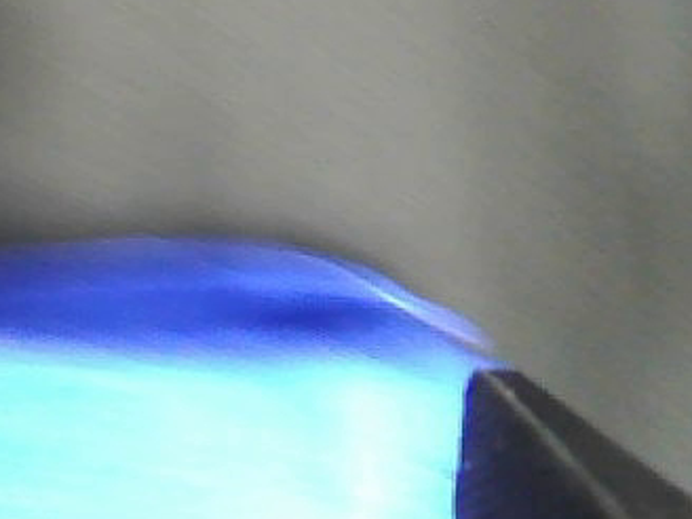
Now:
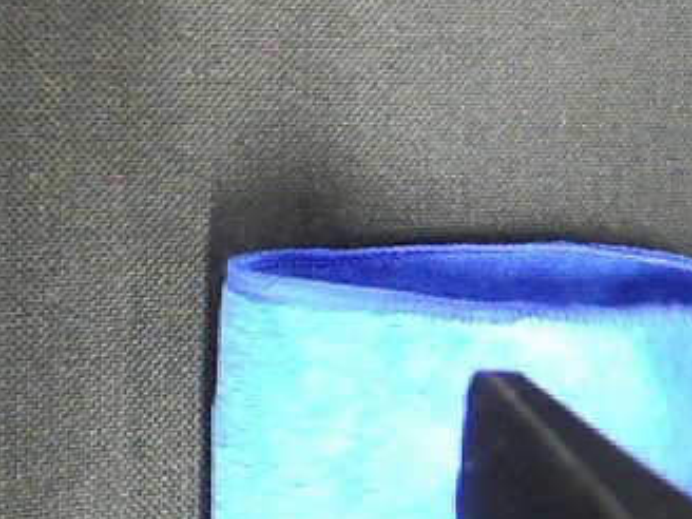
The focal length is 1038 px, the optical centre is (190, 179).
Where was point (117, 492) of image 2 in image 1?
out of view
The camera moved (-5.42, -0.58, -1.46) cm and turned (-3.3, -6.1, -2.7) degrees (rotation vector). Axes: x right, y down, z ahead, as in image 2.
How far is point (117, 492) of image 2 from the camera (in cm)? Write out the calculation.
Match in image 1: out of view, so can't triangulate
Depth ~ 25.6 cm
